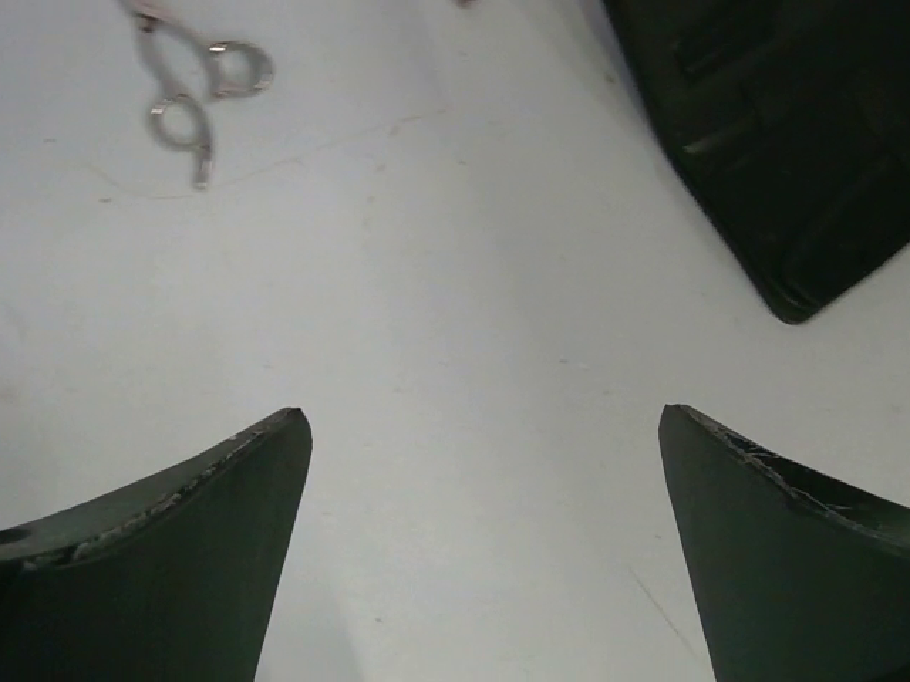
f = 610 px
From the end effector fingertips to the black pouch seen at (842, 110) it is 28.2 cm.
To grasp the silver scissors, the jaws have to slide left.
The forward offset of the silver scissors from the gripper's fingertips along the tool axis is 18.9 cm.
